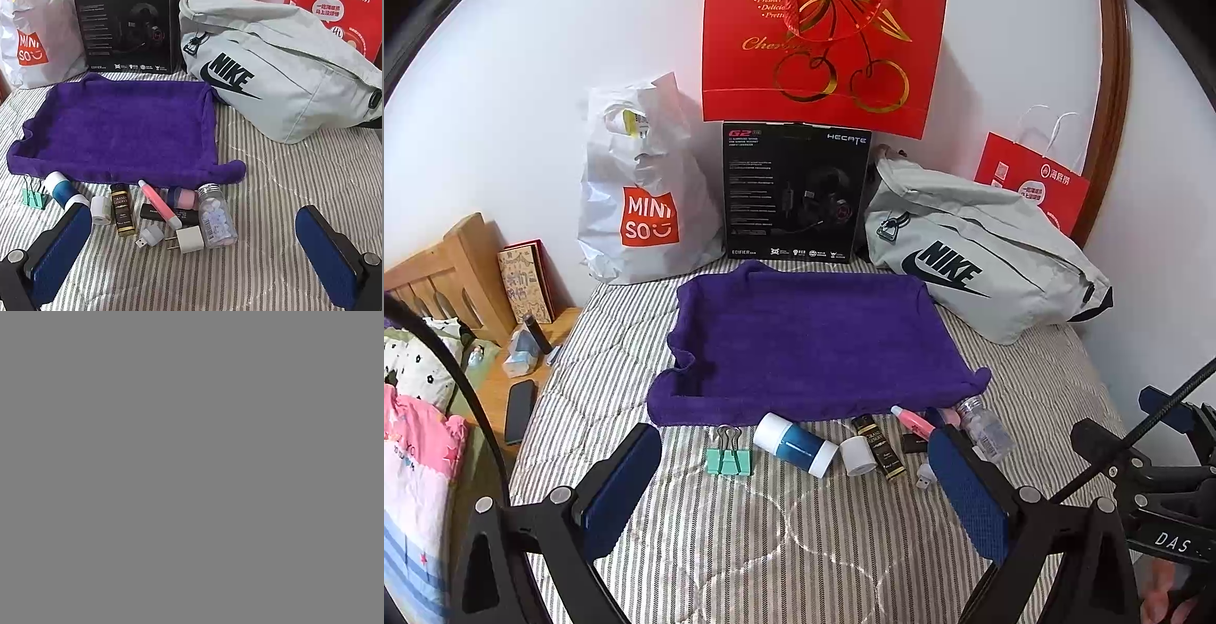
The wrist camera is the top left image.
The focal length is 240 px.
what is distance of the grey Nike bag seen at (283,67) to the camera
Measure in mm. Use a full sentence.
From the lens, the grey Nike bag seen at (283,67) is about 318 mm away.
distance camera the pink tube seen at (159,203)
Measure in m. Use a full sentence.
The estimated depth of the pink tube seen at (159,203) from the camera is 0.299 m.
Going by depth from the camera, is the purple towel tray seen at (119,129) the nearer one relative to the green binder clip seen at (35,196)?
No.
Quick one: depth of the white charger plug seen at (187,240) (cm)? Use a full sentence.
The estimated depth of the white charger plug seen at (187,240) from the camera is 26.9 cm.
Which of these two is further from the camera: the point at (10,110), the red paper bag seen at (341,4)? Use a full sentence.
Ranking the point at (10,110) and the red paper bag seen at (341,4) by depth, the farther comes out as the point at (10,110).
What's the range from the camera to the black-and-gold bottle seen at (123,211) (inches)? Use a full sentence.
The distance between the lens and the black-and-gold bottle seen at (123,211) is 12.1 in.
